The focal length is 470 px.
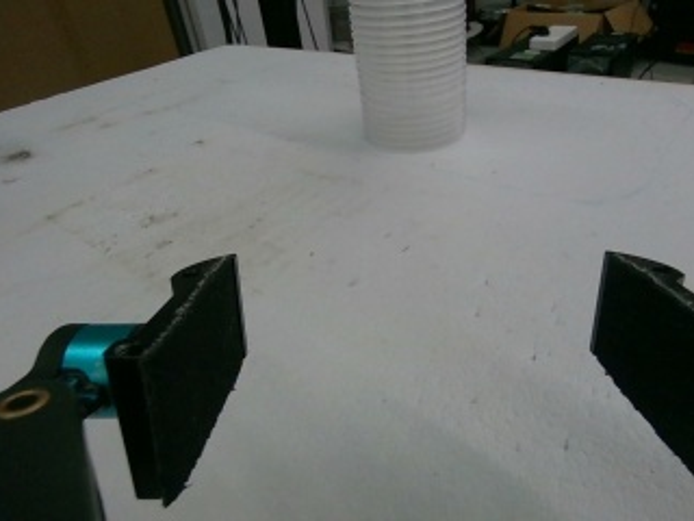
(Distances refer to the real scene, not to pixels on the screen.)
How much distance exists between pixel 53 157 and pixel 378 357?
1.155ft

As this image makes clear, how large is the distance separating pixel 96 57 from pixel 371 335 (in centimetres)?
201.0

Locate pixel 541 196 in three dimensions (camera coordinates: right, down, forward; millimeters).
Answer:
(99, -33, 236)

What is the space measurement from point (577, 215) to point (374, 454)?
5.95 inches

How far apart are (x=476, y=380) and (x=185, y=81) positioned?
0.507 metres

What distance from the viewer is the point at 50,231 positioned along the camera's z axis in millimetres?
281

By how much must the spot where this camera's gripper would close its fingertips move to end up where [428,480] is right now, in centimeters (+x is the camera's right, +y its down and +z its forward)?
(0.8, 5.3, 1.4)

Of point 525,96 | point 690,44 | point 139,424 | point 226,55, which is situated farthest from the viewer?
point 690,44

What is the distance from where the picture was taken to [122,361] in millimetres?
66

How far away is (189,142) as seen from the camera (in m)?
0.373

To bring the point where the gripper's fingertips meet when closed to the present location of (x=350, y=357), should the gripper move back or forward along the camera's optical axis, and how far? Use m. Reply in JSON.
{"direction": "forward", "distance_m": 0.055}

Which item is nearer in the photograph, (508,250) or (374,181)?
(508,250)

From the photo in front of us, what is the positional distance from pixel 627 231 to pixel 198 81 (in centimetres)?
47.5

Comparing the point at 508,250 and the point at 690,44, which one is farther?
the point at 690,44

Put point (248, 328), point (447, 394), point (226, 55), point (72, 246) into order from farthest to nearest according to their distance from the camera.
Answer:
point (226, 55)
point (72, 246)
point (248, 328)
point (447, 394)

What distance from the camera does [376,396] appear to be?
0.152 metres

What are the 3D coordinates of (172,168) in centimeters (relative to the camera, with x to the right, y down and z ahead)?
(-12.1, -6.4, 33.4)

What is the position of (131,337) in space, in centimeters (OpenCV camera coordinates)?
(-3.3, 1.2, 7.3)

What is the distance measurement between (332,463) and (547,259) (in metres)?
0.122

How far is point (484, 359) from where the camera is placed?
15.7 cm

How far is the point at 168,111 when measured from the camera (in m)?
0.451

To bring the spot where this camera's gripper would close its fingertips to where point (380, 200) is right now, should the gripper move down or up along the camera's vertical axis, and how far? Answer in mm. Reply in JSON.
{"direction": "up", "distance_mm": 39}

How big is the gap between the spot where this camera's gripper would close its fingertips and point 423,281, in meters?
0.086

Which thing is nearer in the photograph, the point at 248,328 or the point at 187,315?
the point at 187,315

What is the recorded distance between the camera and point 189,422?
7.8 cm

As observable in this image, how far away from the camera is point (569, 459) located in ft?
0.408

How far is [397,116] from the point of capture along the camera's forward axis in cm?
29.2
